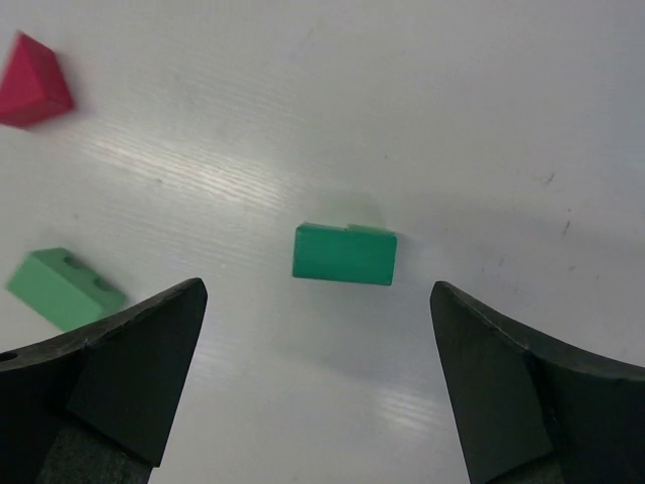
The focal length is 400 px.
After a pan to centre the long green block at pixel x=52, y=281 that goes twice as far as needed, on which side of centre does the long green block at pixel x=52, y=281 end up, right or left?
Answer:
Right.
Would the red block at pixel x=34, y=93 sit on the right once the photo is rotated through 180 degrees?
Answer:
Yes.
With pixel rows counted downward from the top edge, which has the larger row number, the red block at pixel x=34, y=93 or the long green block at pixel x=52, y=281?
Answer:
The long green block.
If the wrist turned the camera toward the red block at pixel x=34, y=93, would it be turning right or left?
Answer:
Left.
